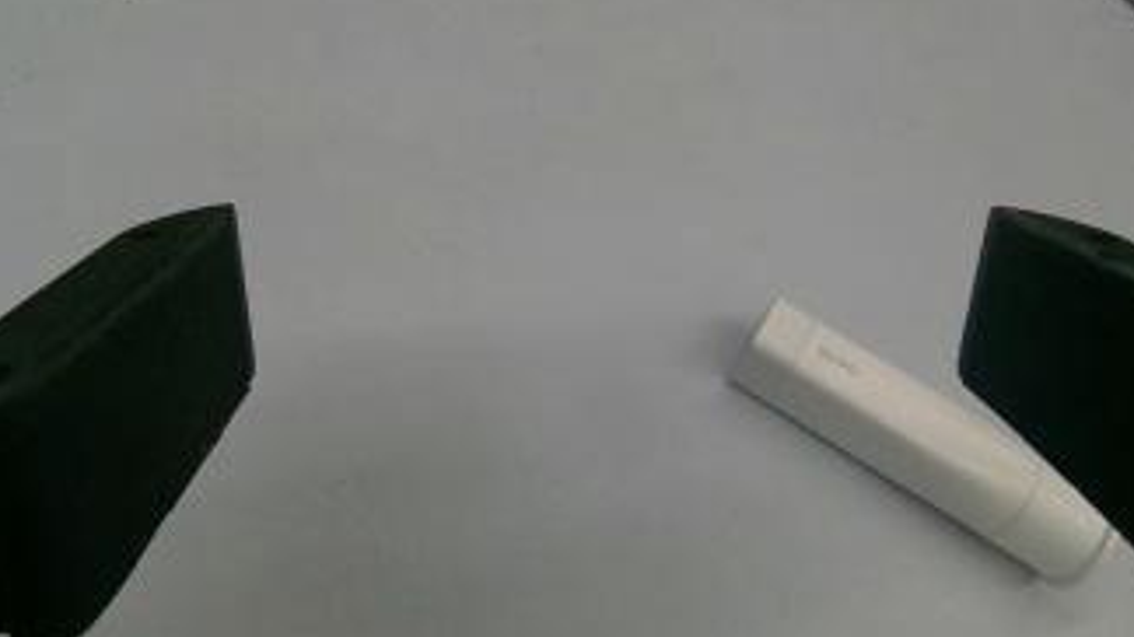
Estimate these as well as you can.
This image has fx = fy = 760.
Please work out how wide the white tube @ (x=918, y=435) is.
2.5 centimeters
